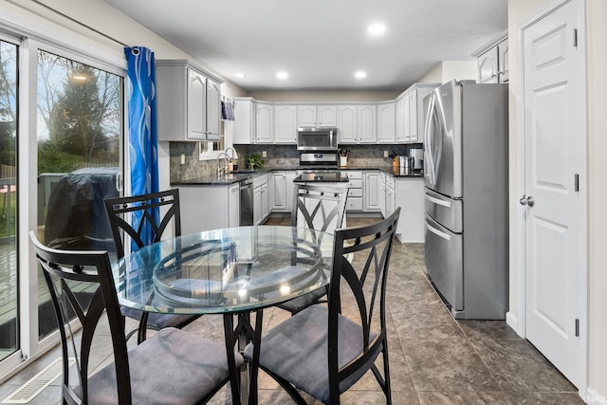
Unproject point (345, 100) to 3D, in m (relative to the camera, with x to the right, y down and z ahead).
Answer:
(0.87, -2.11, 7.57)

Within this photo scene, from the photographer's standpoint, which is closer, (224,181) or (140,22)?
(140,22)

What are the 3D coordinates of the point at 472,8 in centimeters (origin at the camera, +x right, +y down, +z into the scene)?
(150, -172, 326)

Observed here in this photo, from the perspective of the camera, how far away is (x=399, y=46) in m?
4.43

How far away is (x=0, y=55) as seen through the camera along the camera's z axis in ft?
6.91

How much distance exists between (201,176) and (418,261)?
9.95 feet

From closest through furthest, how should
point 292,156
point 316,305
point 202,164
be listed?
point 316,305 → point 202,164 → point 292,156

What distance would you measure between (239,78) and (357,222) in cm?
325

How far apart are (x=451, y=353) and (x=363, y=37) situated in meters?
3.27

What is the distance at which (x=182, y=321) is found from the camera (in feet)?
5.74

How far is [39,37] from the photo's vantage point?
231 centimetres

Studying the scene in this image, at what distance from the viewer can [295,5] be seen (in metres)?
3.15

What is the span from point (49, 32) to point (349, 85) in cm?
534

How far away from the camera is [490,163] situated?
2693mm

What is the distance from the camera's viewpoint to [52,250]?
985mm

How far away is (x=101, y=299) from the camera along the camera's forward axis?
3.37ft

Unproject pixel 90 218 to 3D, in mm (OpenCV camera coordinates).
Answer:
(-1734, 131, 2998)

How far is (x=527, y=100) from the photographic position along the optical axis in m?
2.31

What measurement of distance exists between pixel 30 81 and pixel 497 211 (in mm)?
3236

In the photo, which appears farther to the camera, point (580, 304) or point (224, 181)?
point (224, 181)

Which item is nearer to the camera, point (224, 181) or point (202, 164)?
point (224, 181)

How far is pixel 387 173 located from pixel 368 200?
1282 mm

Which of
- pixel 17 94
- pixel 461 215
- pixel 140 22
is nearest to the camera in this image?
pixel 17 94
